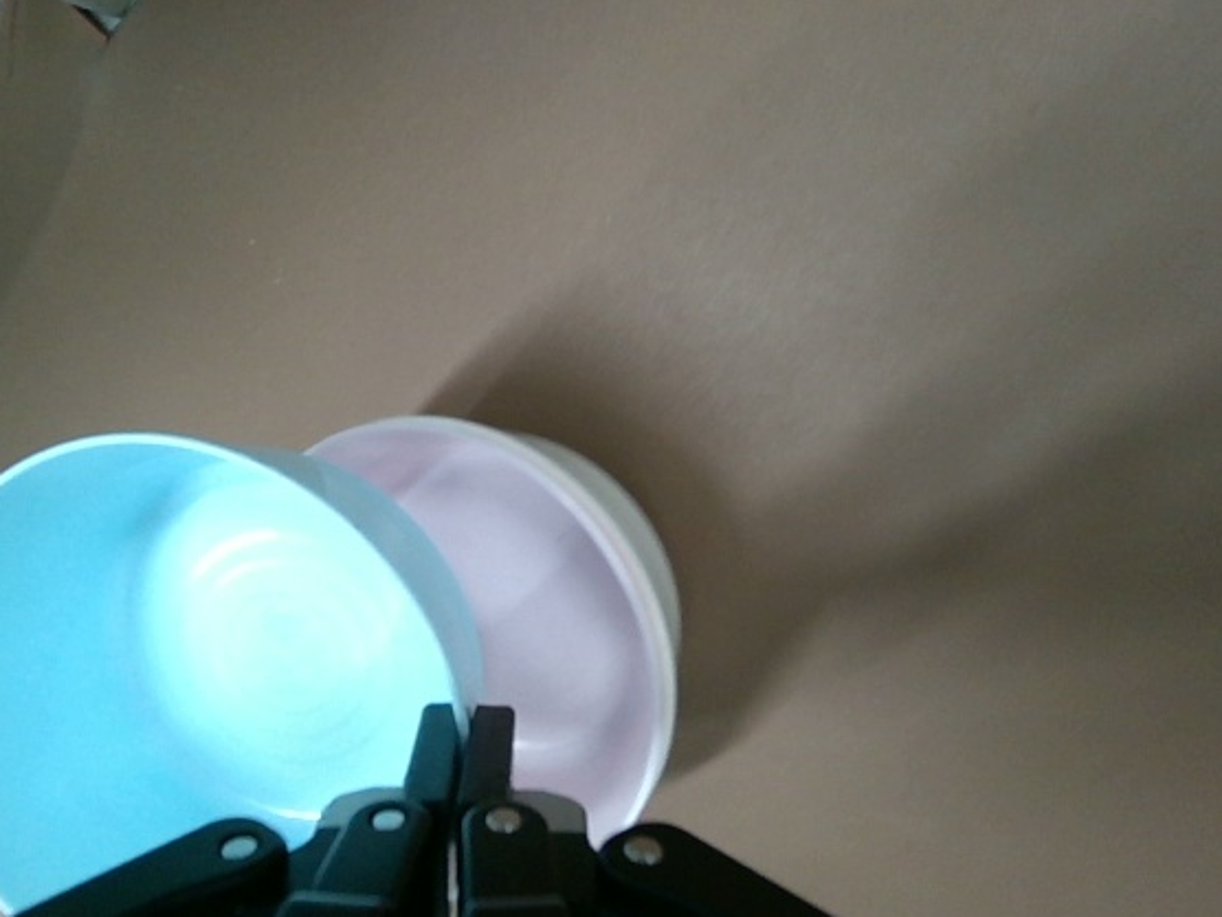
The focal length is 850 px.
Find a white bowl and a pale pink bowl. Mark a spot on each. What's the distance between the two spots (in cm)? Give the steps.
White bowl: pixel (658, 561), depth ≈ 22.3 cm
Pale pink bowl: pixel (554, 588), depth ≈ 23.9 cm
Offset in the image plane ≈ 2.8 cm
Depth offset = 23.9 - 22.3 = 1.6 cm
Straight-line distance = √(offset in the image plane² + depth offset²) = √(2.8² + 1.6²) = 3.2 cm
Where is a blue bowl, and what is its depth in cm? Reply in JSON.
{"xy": [174, 643], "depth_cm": 19.6}
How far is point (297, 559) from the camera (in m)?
0.19
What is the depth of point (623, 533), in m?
0.21
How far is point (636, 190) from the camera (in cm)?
21.7
